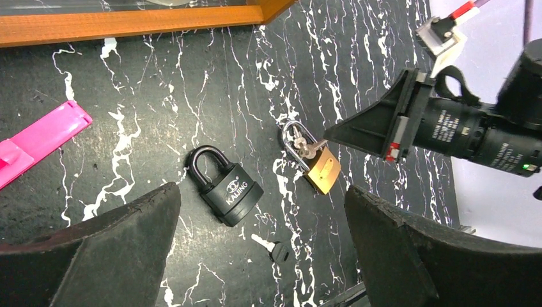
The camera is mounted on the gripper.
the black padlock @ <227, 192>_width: 5.3 cm
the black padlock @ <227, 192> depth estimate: 29.6 cm
